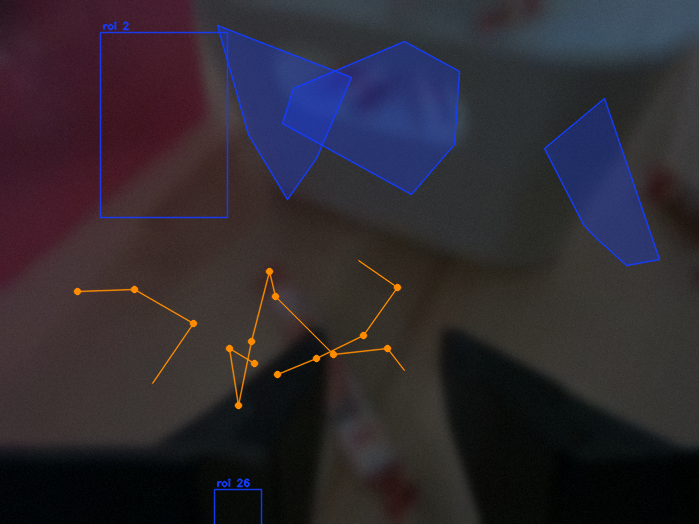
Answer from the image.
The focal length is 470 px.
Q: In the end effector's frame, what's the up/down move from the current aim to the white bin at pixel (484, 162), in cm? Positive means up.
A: +3.9
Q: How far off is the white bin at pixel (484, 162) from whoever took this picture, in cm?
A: 12.2
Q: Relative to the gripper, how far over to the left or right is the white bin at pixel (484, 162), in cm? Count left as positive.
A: -2.7
